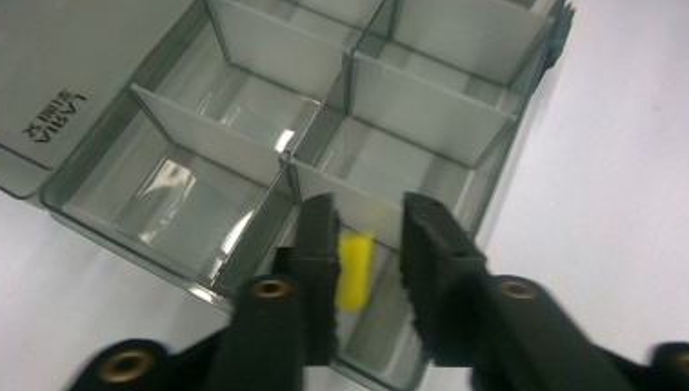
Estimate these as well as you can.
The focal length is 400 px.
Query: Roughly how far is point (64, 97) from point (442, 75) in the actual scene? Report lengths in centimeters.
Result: Around 16.9 cm.
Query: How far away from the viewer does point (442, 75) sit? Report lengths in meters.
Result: Around 0.194 m.
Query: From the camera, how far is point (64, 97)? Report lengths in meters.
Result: Around 0.162 m.
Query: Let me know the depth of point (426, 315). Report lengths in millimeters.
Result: Around 81 mm.
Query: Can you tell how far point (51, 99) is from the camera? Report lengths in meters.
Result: Around 0.162 m.
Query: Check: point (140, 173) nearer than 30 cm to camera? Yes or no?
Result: Yes.
